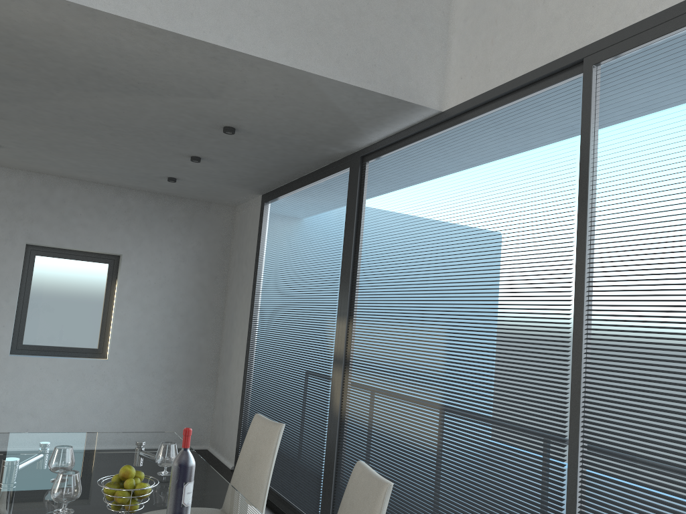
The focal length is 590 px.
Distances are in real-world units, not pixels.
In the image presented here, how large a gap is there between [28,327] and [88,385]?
2.73 ft

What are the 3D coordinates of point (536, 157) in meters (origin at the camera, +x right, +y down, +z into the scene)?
(0.88, -0.45, 2.70)

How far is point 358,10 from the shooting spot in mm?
3146

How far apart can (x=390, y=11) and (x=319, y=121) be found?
2.59ft

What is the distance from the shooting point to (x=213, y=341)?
660cm

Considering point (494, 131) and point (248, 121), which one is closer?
point (494, 131)

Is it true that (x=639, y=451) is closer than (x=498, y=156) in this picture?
Yes

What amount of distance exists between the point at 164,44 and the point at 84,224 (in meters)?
3.77

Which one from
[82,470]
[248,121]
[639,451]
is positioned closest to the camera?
[639,451]

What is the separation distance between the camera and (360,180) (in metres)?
4.19

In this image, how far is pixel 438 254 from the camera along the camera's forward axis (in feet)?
10.7

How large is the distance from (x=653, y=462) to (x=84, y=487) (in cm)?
209

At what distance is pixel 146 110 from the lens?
3.76 m

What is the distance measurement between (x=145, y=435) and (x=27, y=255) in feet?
11.4

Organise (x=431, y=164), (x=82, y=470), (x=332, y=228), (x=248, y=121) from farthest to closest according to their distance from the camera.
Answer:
(x=332, y=228) > (x=248, y=121) > (x=431, y=164) > (x=82, y=470)

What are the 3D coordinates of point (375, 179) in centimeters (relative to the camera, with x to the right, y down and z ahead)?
(22, -52, 397)

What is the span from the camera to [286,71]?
9.84 feet

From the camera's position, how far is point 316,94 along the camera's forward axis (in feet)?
10.7

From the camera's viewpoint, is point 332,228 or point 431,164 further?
point 332,228

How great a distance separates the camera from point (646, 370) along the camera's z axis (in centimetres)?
206

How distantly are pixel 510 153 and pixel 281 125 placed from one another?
1.59m

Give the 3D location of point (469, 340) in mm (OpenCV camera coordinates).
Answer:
(627, 418, 2950)

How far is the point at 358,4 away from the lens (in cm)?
315
